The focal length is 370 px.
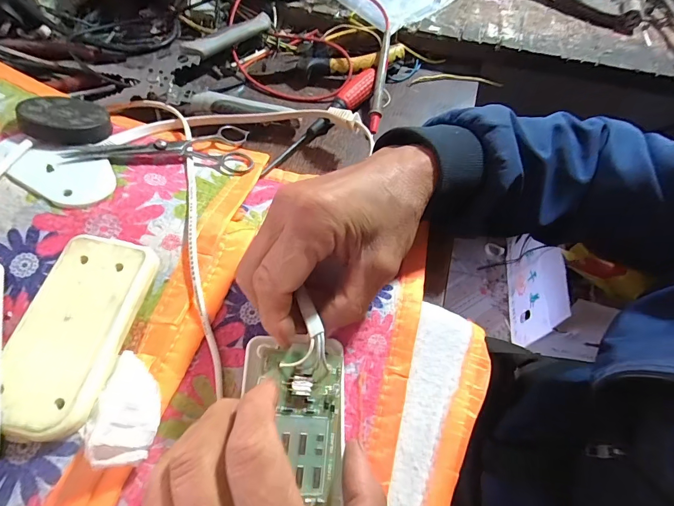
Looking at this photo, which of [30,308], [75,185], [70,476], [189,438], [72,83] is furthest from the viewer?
[72,83]

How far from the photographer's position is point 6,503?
7.17 inches

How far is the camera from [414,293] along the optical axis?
10.32 inches

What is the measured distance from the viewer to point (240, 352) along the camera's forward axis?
23.9cm

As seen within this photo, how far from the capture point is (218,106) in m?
0.340

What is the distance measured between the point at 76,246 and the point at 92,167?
0.069 m

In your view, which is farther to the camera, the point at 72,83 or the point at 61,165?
the point at 72,83

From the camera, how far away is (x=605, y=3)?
42.9 cm

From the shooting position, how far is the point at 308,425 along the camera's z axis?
0.207 metres

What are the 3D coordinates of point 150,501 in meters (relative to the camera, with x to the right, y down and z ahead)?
(-0.079, 0.105, 0.157)

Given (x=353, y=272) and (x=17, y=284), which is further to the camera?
(x=17, y=284)

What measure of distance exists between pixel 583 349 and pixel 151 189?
3.498 feet

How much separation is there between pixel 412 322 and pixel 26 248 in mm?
258

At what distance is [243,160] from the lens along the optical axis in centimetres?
32.6

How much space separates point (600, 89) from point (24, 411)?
55.6cm

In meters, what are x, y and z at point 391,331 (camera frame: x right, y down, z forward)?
(0.036, 0.053, 0.247)

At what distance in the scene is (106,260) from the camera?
0.760 ft

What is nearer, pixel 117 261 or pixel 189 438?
pixel 189 438

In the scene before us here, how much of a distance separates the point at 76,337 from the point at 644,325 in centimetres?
37.4

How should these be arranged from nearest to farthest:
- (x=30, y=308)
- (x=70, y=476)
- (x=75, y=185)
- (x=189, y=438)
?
1. (x=189, y=438)
2. (x=70, y=476)
3. (x=30, y=308)
4. (x=75, y=185)

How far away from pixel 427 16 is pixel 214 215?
333mm

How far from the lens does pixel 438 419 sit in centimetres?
22.9

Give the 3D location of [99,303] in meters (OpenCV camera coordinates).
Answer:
(-0.141, 0.030, 0.220)
